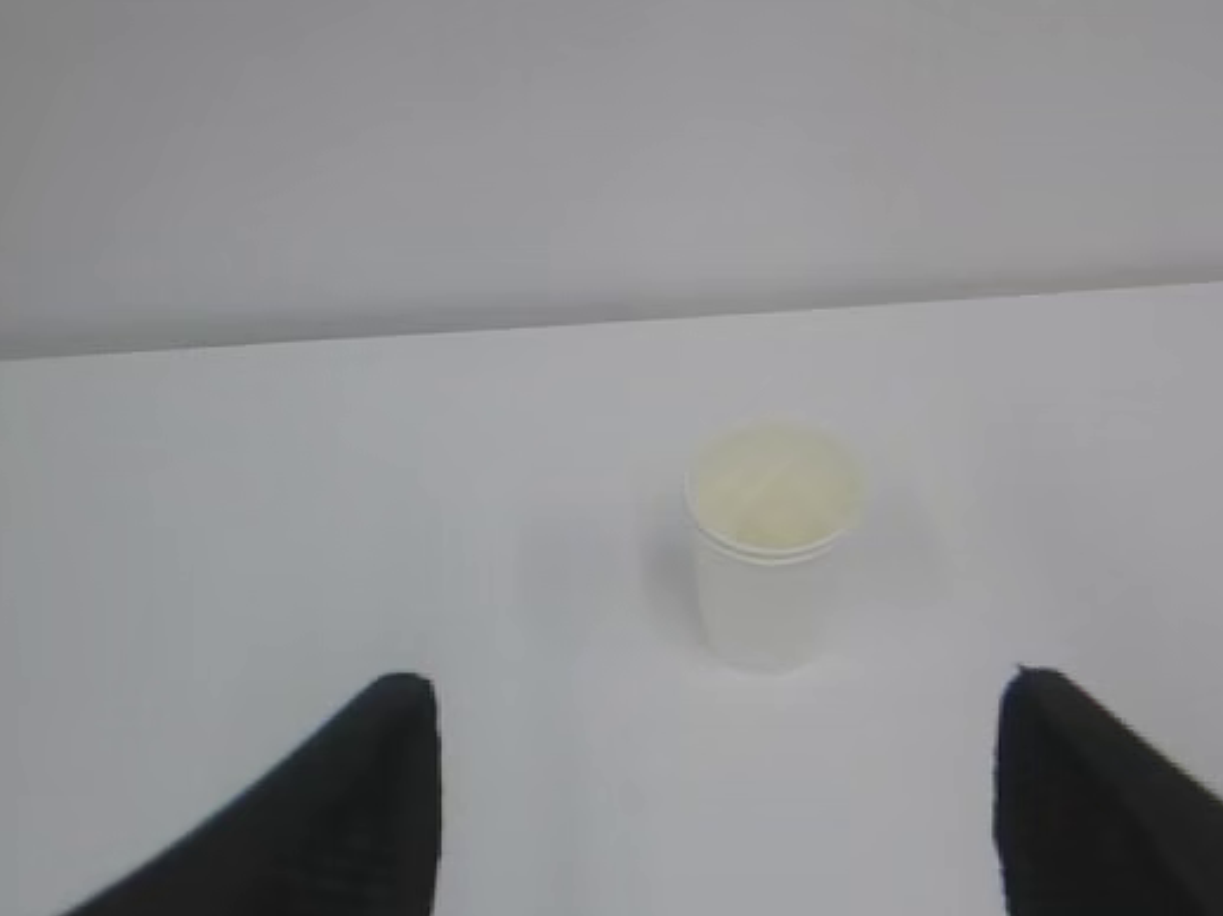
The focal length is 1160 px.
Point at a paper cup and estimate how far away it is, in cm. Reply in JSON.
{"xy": [775, 489], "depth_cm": 46.4}
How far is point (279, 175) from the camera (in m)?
0.59
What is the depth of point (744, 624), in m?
0.45
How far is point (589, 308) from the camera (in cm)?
68.2
